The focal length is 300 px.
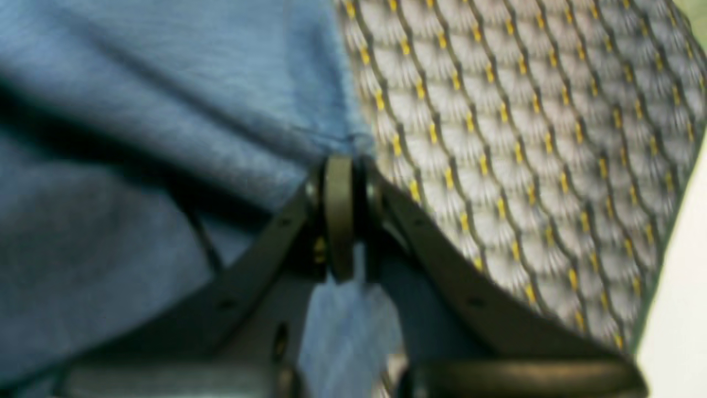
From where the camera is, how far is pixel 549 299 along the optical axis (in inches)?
7.46

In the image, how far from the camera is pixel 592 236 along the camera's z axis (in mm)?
201

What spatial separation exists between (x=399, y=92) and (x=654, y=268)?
0.223 m

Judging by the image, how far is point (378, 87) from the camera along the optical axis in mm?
173

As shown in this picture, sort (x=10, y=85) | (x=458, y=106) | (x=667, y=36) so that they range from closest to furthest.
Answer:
1. (x=10, y=85)
2. (x=458, y=106)
3. (x=667, y=36)

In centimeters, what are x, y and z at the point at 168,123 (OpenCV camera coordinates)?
(-8.4, -3.4, 13.7)

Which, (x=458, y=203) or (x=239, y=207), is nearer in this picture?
(x=239, y=207)

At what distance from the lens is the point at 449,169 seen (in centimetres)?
18.1

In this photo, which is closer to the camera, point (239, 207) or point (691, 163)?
point (239, 207)

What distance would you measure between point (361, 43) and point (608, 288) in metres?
0.226

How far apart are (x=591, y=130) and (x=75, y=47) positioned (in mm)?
300

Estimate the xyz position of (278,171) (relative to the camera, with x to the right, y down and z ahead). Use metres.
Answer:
(-0.036, -0.013, 0.145)

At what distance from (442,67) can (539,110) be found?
0.075m

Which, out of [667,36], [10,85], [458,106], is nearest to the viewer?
[10,85]

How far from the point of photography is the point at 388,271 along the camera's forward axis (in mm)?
92

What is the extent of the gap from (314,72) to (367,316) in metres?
0.126

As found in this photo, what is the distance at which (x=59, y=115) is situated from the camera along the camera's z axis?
128 mm

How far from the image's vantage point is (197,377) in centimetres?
3.7

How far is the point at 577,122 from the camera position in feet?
0.684

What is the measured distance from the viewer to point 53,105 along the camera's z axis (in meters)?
0.127

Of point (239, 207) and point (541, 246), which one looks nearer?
point (239, 207)

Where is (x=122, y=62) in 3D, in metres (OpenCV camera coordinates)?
(-0.106, -0.062, 0.136)
